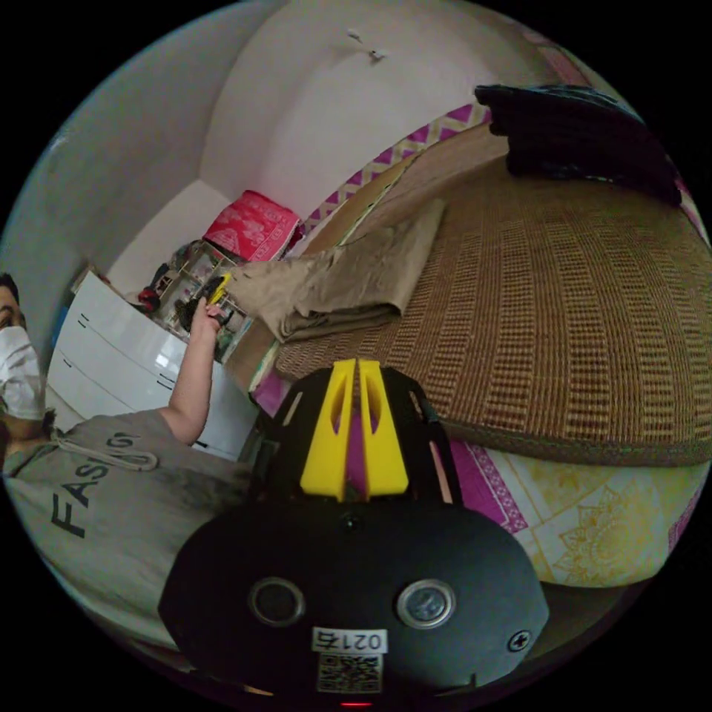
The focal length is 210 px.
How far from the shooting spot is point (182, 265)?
2.28 meters

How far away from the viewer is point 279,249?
276.0 cm

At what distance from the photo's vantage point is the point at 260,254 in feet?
8.75

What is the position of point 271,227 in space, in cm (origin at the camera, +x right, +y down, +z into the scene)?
(-131.3, -206.2, 266.2)

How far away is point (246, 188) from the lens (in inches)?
96.96

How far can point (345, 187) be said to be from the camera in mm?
2022

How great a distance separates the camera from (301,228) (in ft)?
9.72

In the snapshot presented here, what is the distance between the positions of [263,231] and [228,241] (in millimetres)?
549

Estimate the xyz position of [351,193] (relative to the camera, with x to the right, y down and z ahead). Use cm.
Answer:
(-5.6, -206.9, 207.4)

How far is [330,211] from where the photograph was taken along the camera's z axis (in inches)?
96.74

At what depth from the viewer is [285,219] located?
2.72 metres

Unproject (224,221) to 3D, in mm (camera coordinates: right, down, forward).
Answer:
(-2020, -2141, 2377)

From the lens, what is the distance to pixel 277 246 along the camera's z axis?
108.12 inches
